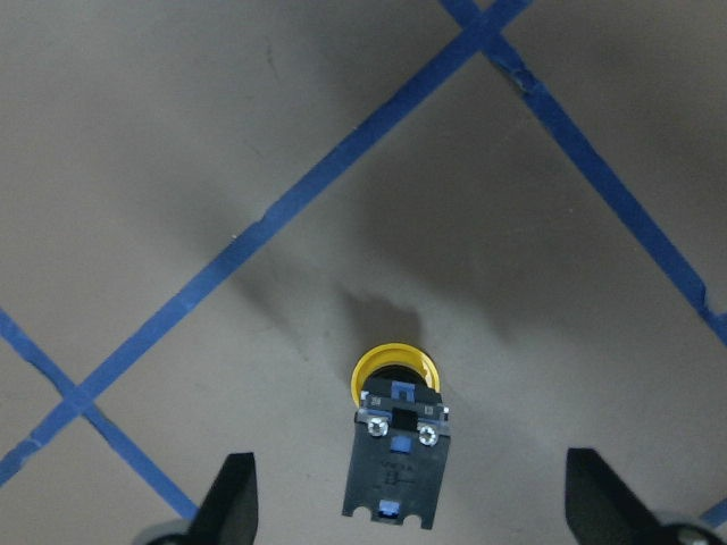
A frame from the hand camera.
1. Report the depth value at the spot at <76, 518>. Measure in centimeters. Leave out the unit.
24.0
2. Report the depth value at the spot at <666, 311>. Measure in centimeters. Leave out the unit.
21.7
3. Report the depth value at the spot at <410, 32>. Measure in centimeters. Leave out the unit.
20.3
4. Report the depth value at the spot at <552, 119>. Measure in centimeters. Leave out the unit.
20.6
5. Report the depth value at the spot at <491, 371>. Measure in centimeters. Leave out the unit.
22.3
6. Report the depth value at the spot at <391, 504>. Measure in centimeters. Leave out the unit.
18.5
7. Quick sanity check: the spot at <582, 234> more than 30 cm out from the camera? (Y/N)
N
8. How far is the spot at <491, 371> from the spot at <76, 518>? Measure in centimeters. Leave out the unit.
20.0
